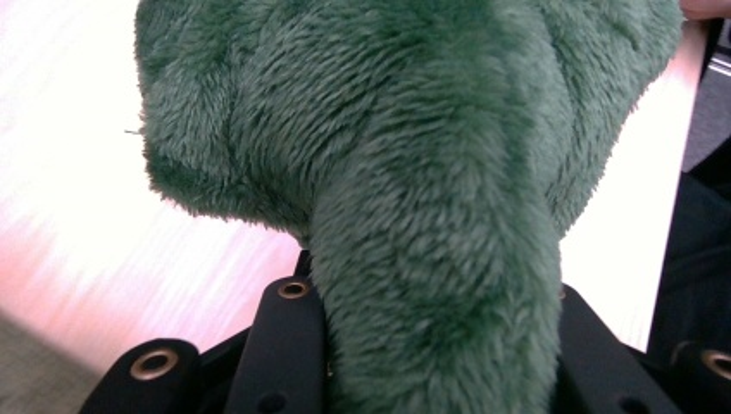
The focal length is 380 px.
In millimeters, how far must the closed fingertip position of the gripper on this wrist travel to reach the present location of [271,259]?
168

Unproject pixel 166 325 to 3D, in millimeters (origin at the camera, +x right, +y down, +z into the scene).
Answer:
(-131, 78, 245)

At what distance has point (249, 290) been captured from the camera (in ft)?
0.83

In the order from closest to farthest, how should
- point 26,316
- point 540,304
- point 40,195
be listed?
point 540,304 → point 26,316 → point 40,195

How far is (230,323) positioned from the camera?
0.25m

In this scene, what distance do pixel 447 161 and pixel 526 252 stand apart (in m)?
0.02

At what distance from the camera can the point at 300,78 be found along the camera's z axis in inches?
2.85

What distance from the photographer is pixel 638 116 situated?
30.9 cm

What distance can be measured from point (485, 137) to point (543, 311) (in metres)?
0.03

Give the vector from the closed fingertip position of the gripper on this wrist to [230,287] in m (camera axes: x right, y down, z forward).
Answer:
(-0.102, 0.047, 0.141)

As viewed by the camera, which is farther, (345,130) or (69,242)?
(69,242)

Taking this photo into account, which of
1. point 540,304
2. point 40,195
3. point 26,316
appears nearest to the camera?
point 540,304

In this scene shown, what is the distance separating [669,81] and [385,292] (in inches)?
15.15

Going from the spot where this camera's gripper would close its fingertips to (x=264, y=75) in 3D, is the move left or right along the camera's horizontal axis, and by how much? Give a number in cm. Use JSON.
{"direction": "left", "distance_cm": 3.0}

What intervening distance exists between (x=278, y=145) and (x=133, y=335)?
9.22 inches

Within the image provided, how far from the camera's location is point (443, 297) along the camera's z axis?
2.39 inches

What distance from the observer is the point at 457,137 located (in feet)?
0.20

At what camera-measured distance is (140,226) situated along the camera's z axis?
10.45 inches

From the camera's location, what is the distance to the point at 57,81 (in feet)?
0.98

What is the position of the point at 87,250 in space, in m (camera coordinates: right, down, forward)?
(-0.194, 0.030, 0.259)

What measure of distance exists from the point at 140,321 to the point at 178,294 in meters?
0.03

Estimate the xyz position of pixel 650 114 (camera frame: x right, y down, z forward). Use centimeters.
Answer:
(23.8, -7.7, 31.0)

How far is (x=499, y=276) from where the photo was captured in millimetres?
60

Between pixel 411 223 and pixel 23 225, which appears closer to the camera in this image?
pixel 411 223

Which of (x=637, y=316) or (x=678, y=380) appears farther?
(x=637, y=316)

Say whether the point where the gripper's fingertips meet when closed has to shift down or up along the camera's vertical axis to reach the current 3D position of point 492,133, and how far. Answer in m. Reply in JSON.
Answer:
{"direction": "up", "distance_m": 0.020}

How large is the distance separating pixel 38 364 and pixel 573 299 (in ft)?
1.00
